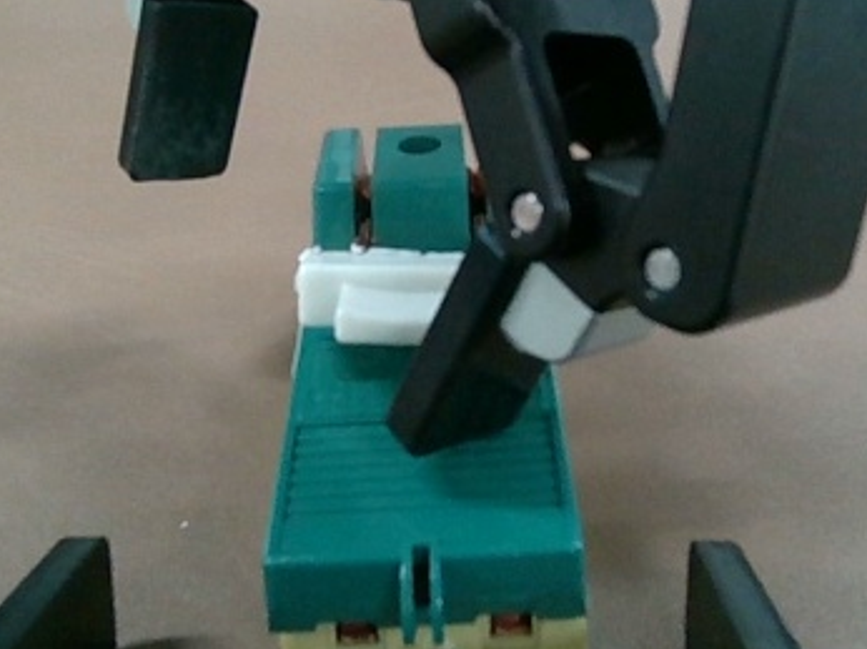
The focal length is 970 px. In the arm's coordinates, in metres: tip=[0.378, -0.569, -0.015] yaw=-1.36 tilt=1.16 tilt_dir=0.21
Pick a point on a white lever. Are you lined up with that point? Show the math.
White lever: pixel (364, 301)
Going straight down, the gripper lands at: (397, 595)
Error right in the picture ≈ -0.003 m
Error up in the picture ≈ 0.015 m
Picture right, in the arm's axes = (cos(yaw), sin(yaw)) = (cos(-1.36), sin(-1.36)) = (0.209, -0.978)
Picture up, in the arm's axes = (-sin(yaw), cos(yaw)) = (0.978, 0.209)
Move = error right * picture right + error up * picture up = -0.003 * (0.209, -0.978) + 0.015 * (0.978, 0.209) = (0.014, 0.006) m
New position = tip + move = (0.378, -0.569) + (0.014, 0.006) = (0.392, -0.563) m
Distance to move = sqrt(0.014^2 + 0.006^2) = 0.015 m
Lined up (within 0.02 m)? 0.015 < 0.02, so yes
